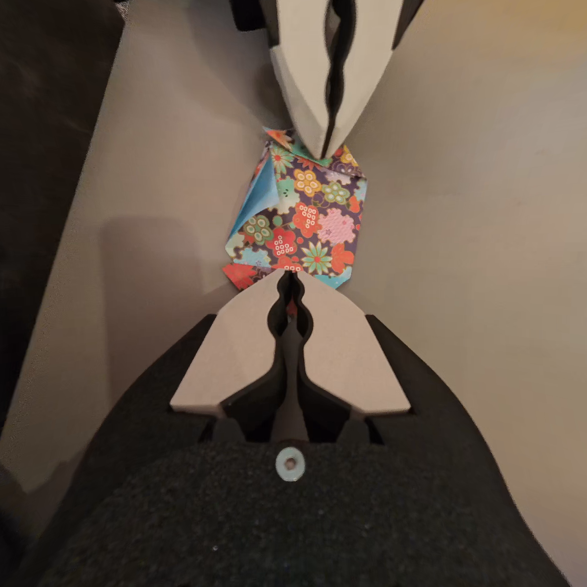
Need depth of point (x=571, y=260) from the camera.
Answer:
17.3cm
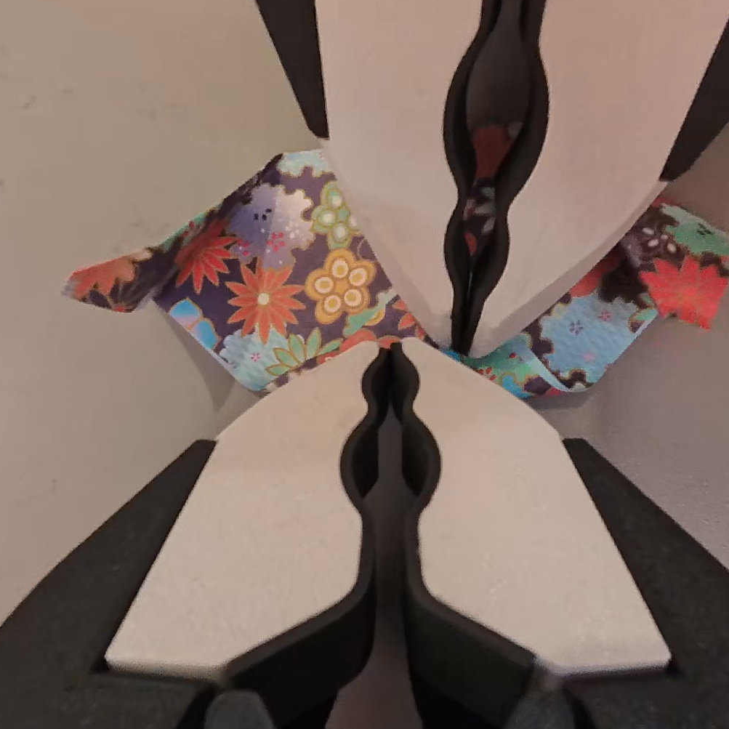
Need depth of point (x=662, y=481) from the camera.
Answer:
12.9cm
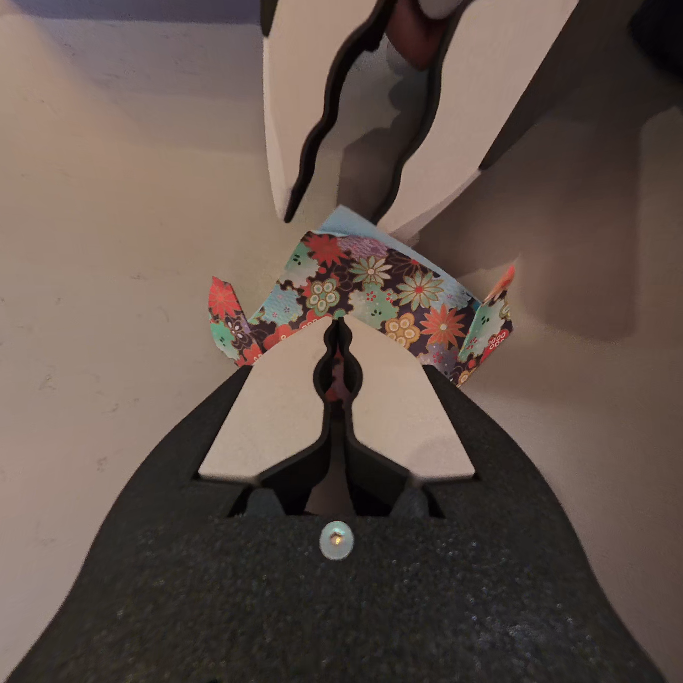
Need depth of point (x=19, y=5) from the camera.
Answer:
20.6cm
